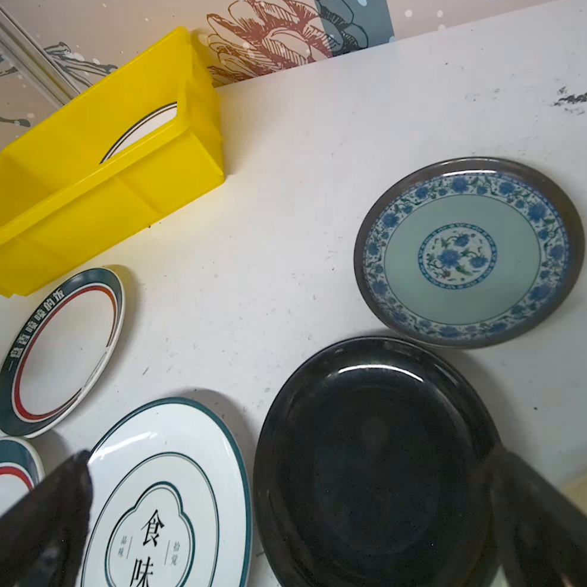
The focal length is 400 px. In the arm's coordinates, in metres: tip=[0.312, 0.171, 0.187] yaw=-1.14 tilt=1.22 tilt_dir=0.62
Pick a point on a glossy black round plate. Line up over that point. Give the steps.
Glossy black round plate: at (373, 467)
Spot straight below the gripper: (434, 551)
Error right in the image ≈ -0.027 m
Error up in the image ≈ 0.041 m
Image right, in the arm's axes = (cos(yaw), sin(yaw)) = (cos(-1.14), sin(-1.14)) = (0.418, -0.909)
Image up, in the arm's axes = (-sin(yaw), cos(yaw)) = (0.909, 0.418)
Move = error right * image right + error up * image up = -0.027 * (0.418, -0.909) + 0.041 * (0.909, 0.418) = (0.026, 0.042) m
Goal = tip + move = (0.312, 0.171) + (0.026, 0.042) = (0.338, 0.213) m
Length of the move = sqrt(0.026^2 + 0.042^2) = 0.049 m
Already lined up (within 0.02 m)? 0.049 >= 0.02, so no
